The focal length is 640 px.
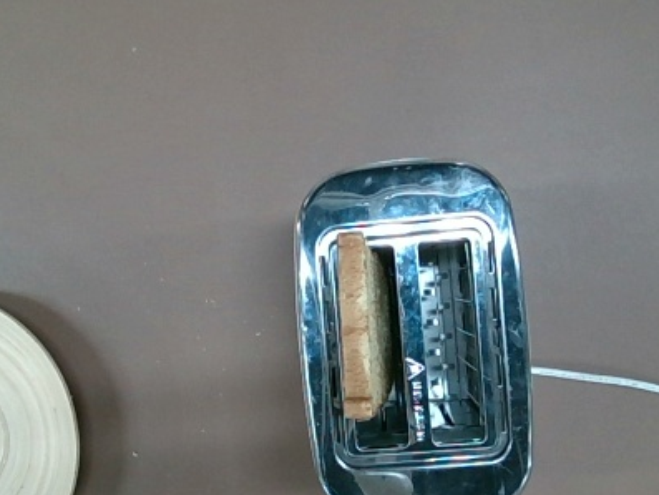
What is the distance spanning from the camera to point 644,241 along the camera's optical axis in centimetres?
59.7

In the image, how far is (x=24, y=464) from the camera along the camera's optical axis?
611 mm

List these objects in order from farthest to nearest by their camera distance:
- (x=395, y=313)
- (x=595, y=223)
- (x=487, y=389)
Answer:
(x=595, y=223) → (x=395, y=313) → (x=487, y=389)

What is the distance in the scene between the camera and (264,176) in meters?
0.629

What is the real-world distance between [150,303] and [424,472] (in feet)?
1.090

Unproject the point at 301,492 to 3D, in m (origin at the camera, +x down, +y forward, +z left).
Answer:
(0.238, 0.609, 0.027)

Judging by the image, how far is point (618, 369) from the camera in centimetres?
59.2

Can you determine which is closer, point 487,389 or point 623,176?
point 487,389

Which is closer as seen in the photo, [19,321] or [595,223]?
[595,223]

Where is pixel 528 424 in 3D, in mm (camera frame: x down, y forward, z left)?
(119, 424, -134)

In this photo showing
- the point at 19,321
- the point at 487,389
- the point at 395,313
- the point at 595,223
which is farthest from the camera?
the point at 19,321

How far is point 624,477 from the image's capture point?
58.5cm

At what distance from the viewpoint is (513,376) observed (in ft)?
1.394

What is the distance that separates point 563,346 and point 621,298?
0.229 ft

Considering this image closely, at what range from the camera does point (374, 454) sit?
429 millimetres

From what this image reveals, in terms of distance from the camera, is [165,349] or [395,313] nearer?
[395,313]

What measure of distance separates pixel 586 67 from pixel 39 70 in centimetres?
53.3

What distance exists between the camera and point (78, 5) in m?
0.654

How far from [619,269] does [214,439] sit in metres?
0.419

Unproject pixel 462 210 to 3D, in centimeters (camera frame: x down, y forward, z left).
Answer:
(-2.4, 43.0, -8.8)

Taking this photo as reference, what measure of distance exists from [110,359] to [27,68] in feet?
0.994

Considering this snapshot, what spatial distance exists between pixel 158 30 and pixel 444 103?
0.288 meters

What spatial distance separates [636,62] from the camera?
607mm
